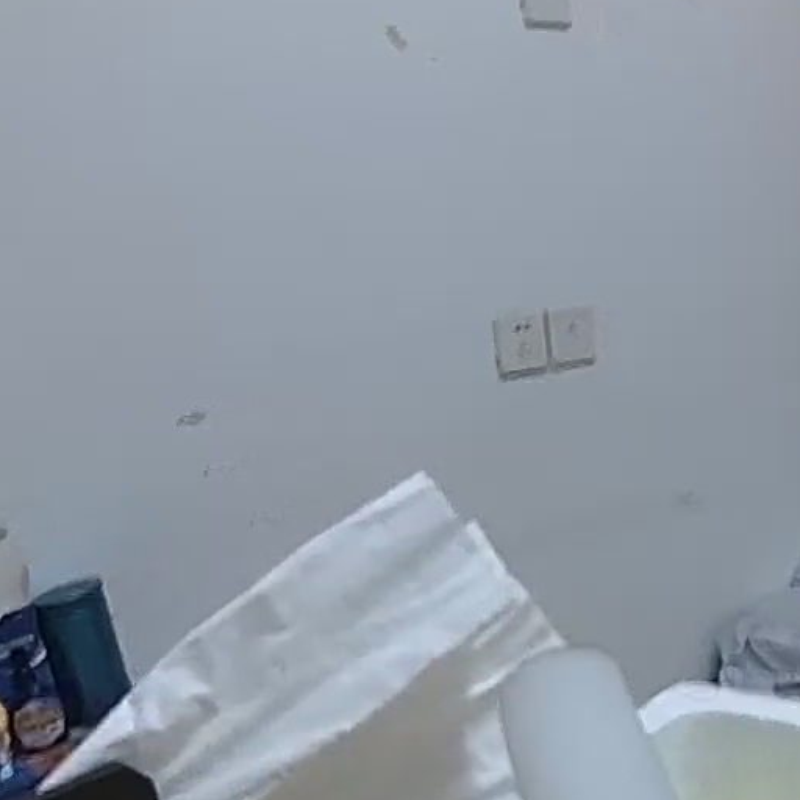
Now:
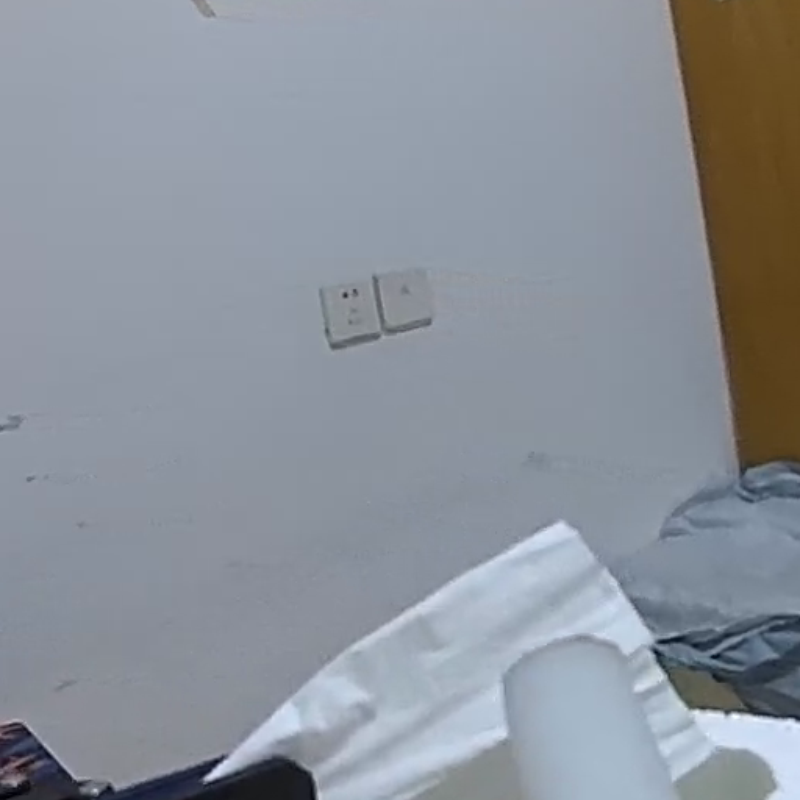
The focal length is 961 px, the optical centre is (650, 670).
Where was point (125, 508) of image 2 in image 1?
[297, 511]
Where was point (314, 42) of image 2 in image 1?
[499, 83]
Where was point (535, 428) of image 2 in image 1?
[682, 472]
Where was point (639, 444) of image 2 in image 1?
[777, 495]
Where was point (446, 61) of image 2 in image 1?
[619, 112]
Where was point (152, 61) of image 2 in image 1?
[346, 86]
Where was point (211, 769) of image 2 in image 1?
moved
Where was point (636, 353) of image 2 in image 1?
[780, 407]
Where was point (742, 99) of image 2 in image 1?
out of view
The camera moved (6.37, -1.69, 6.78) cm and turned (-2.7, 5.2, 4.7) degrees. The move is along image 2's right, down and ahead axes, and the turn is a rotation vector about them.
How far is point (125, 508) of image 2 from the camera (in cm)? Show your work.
Match in image 1: (297, 511)
Lens distortion: too large to triangulate
Depth by eye ≈ 98.9 cm
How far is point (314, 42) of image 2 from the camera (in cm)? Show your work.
Match in image 1: (499, 83)
Lens distortion: too large to triangulate
Depth by eye ≈ 101.6 cm
